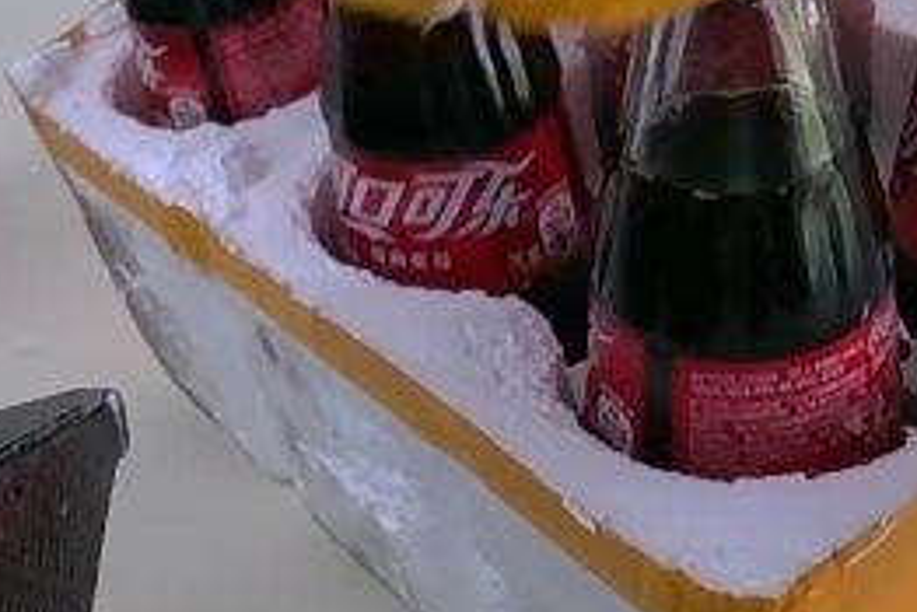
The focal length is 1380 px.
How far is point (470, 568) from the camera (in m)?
0.27
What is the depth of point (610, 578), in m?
0.21
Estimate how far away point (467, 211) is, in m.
0.25
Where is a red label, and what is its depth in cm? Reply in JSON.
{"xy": [806, 414], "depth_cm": 20.4}
